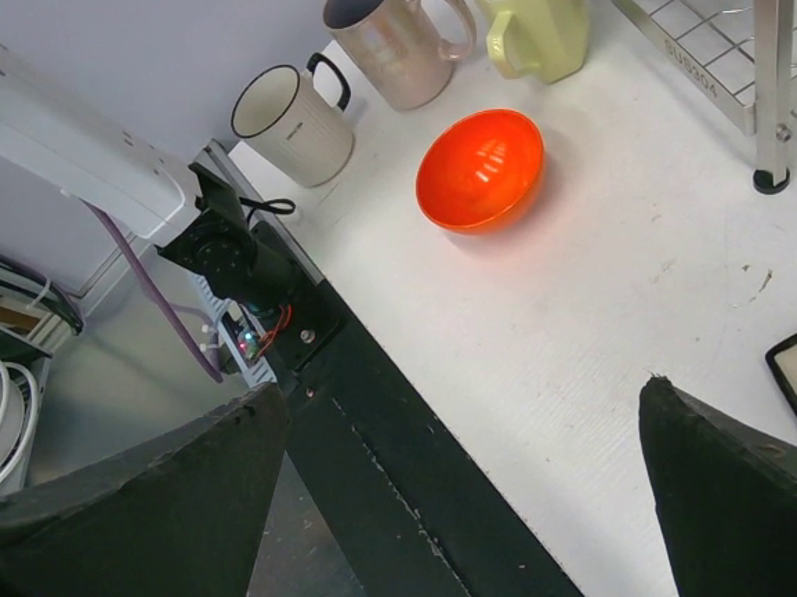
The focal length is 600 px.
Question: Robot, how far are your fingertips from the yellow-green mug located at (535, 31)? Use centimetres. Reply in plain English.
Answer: It measures 42.4 cm.

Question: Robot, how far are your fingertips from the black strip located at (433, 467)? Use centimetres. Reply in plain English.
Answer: It measures 32.3 cm.

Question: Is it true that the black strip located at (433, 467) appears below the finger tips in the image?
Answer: Yes.

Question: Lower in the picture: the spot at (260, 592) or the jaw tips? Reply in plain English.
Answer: The spot at (260, 592) is lower in the picture.

